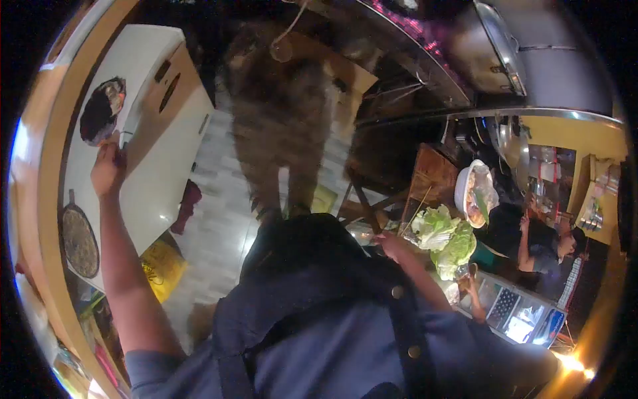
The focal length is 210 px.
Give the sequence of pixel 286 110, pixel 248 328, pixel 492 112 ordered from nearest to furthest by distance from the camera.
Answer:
pixel 248 328
pixel 492 112
pixel 286 110

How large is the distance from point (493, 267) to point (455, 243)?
1.792m

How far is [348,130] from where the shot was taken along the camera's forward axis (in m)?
1.286

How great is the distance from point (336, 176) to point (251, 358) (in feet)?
4.007

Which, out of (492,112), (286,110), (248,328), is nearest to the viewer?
(248,328)

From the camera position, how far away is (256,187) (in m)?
1.183

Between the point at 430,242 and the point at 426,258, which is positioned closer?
the point at 430,242

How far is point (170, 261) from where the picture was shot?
0.853 m

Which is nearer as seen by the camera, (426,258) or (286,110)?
(426,258)

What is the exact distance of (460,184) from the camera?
0.769 meters

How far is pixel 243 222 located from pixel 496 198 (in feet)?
4.728

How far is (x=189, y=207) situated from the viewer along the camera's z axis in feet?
3.319

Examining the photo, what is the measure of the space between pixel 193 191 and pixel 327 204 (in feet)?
2.743

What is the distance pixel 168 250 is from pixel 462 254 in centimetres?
138.4

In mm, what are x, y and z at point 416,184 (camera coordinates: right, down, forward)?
(363, -86, 720)

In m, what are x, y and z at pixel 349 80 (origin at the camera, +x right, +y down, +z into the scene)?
(0.192, -0.888, 1.224)

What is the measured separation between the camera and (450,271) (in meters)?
0.671

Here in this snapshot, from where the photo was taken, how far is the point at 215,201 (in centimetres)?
108.7

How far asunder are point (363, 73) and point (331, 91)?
0.978 feet

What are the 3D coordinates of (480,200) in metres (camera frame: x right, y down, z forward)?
(0.726, -0.033, 0.726)

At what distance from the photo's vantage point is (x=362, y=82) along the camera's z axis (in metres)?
1.235

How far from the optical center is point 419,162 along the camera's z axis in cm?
70.8
